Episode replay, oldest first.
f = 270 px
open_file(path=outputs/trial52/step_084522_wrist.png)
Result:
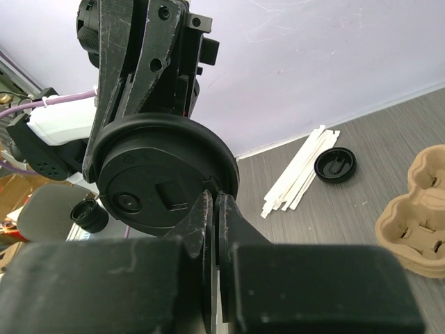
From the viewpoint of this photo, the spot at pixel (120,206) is 17 centimeters away.
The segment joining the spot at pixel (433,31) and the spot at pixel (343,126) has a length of 27 centimeters.
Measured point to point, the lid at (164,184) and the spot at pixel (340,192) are 52 centimeters apart.
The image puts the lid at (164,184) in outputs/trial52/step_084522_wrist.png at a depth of 15 centimeters.
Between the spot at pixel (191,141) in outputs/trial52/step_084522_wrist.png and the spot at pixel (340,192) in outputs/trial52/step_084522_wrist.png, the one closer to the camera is the spot at pixel (191,141) in outputs/trial52/step_084522_wrist.png.
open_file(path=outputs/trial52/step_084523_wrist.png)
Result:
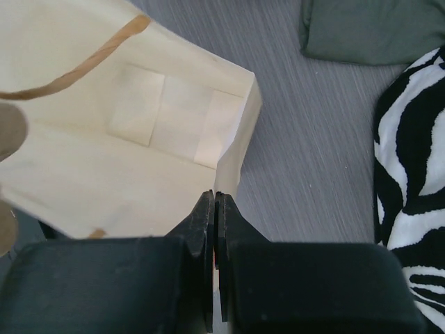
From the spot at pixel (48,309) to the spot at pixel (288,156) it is 42 centimeters.
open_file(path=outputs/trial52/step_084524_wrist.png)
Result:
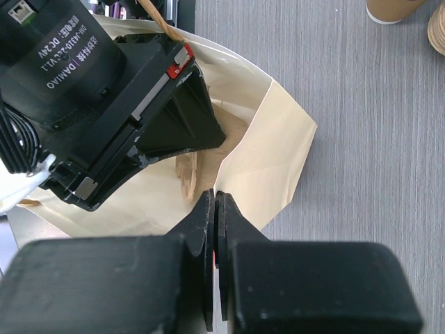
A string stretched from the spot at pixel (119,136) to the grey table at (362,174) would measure 36 centimeters.
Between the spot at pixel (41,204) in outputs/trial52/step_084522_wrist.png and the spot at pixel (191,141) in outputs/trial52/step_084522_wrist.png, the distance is 157 centimeters.
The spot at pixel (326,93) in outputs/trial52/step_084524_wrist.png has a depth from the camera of 40 centimeters.
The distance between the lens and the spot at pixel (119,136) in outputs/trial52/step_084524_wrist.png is 13 centimeters.
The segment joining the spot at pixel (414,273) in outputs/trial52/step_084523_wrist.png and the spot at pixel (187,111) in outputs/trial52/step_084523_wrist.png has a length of 37 centimeters.
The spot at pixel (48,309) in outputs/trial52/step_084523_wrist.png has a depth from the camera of 3 centimeters.
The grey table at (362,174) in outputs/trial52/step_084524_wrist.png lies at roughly 39 centimeters from the camera.
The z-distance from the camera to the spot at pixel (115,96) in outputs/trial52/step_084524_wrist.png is 13 centimeters.
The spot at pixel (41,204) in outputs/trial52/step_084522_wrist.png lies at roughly 140 centimeters from the camera.
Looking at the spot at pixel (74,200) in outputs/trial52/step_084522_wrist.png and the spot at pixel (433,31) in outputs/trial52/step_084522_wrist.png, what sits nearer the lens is the spot at pixel (433,31) in outputs/trial52/step_084522_wrist.png.
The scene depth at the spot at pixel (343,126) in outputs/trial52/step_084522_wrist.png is 70 centimeters.
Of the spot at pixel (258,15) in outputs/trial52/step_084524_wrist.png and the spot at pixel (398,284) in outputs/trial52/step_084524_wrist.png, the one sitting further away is the spot at pixel (258,15) in outputs/trial52/step_084524_wrist.png.
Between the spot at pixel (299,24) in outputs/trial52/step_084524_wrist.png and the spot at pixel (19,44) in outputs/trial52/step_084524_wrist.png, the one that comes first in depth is the spot at pixel (19,44) in outputs/trial52/step_084524_wrist.png.
